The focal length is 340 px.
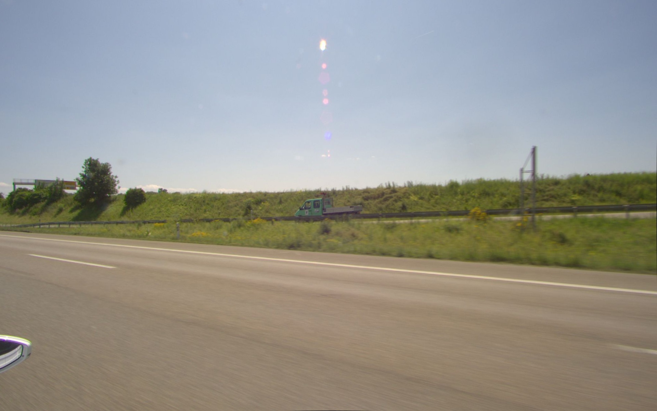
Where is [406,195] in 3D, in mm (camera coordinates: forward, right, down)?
(34668, 7939, -1672)

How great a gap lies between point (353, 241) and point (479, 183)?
20.7 meters

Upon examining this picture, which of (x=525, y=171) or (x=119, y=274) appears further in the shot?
(x=525, y=171)

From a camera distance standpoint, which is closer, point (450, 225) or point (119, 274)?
point (119, 274)

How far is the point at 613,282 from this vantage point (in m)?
7.71

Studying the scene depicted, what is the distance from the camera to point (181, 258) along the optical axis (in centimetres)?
1176

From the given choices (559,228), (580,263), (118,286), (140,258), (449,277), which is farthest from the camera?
(559,228)

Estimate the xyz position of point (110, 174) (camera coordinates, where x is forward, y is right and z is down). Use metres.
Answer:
(60.36, -39.19, -6.48)

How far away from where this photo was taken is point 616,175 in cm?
2729

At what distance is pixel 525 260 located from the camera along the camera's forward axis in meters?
10.7

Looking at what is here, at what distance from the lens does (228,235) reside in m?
19.3

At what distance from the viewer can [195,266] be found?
32.5 feet

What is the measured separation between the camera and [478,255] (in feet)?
37.7

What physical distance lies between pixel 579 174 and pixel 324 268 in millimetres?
29416

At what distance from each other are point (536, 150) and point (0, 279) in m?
19.3

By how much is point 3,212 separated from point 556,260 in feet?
339

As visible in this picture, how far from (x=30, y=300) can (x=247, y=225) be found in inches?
705

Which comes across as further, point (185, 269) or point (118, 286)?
point (185, 269)

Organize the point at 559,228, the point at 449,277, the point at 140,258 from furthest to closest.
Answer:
the point at 559,228 → the point at 140,258 → the point at 449,277

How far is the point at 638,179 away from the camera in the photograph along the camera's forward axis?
26.2 meters

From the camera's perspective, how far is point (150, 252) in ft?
45.1

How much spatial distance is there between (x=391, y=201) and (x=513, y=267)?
24.5 metres

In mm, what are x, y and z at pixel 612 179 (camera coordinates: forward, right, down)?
(26929, 22741, -2504)
